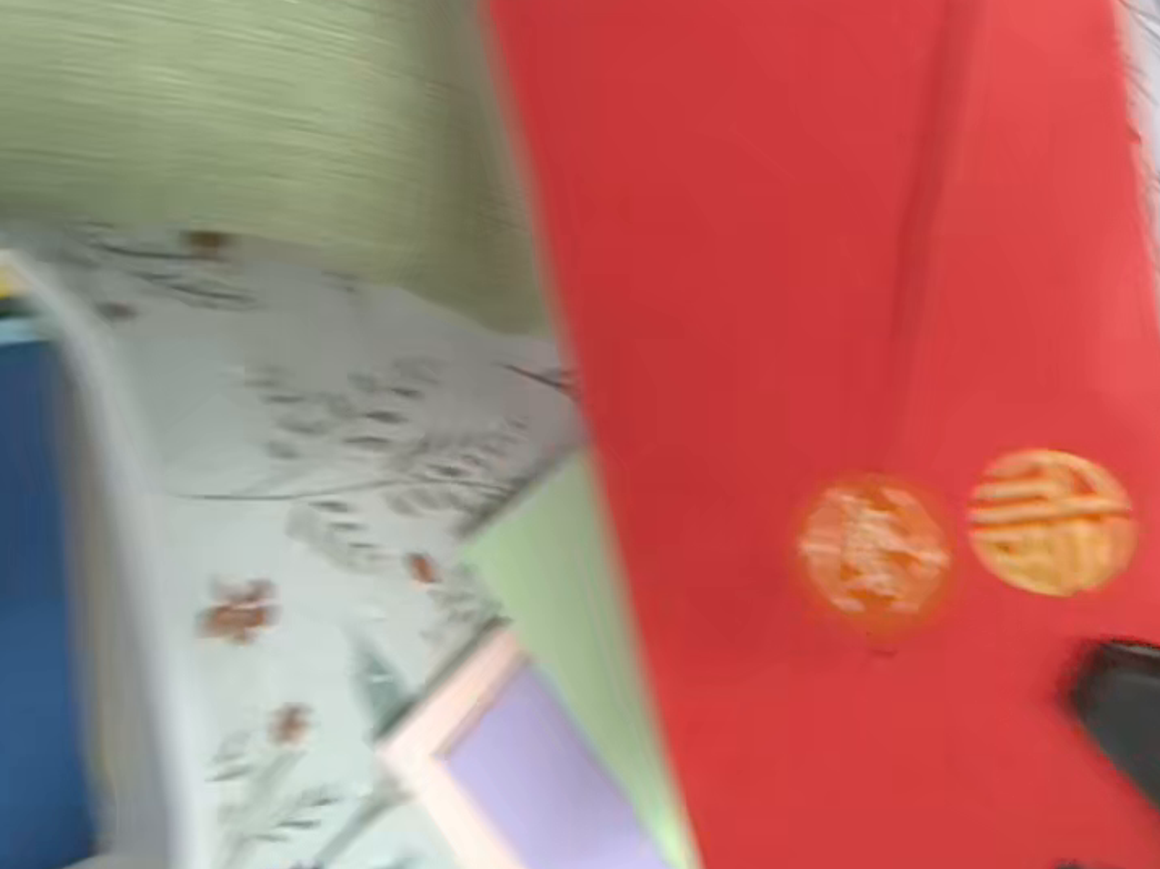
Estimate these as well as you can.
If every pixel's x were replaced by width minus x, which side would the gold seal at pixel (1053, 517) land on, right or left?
Left
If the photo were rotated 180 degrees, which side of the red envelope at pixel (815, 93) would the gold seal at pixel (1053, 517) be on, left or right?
Left
